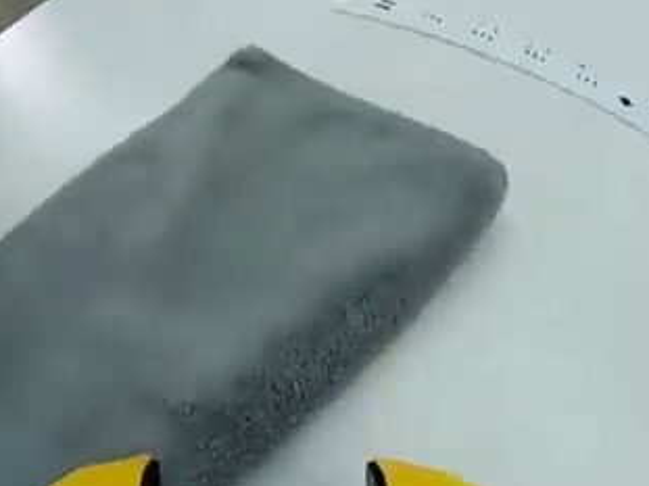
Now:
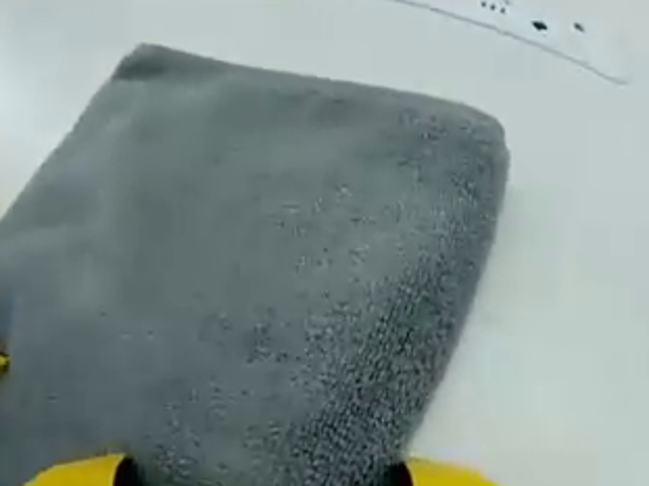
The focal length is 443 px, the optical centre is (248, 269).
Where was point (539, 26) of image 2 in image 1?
[625, 101]
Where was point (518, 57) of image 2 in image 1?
[606, 131]
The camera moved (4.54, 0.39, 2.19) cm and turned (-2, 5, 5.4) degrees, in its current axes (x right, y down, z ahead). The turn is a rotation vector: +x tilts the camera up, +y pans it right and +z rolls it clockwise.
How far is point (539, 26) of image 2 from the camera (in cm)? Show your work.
Same point in image 1: (625, 101)
Lens distortion: too large to triangulate
Depth by eye ~ 19.3 cm
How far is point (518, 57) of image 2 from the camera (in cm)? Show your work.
Same point in image 1: (606, 131)
Lens distortion: too large to triangulate
Depth by eye ~ 18.4 cm
